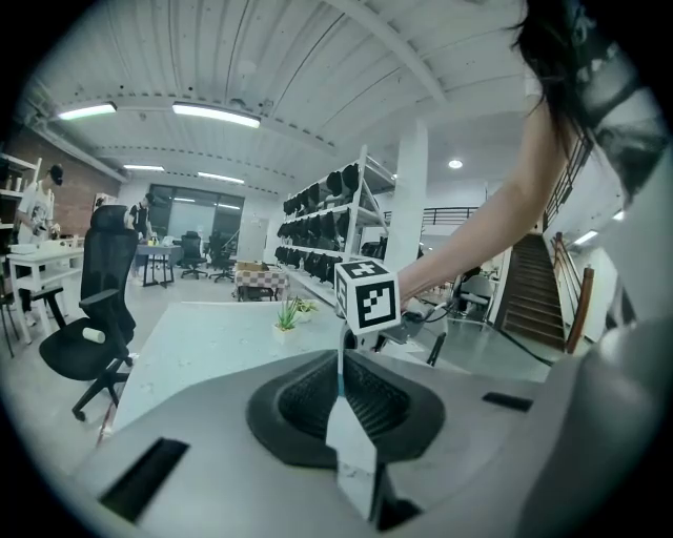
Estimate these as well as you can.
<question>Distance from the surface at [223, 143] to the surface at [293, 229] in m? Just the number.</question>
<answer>2.63</answer>
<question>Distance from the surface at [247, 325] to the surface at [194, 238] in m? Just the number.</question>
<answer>4.35</answer>
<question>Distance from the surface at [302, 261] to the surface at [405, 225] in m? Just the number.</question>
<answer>1.33</answer>
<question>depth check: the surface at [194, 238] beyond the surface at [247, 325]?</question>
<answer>yes</answer>
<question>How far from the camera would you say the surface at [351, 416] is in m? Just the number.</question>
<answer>0.21</answer>
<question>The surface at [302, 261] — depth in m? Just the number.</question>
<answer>2.07</answer>
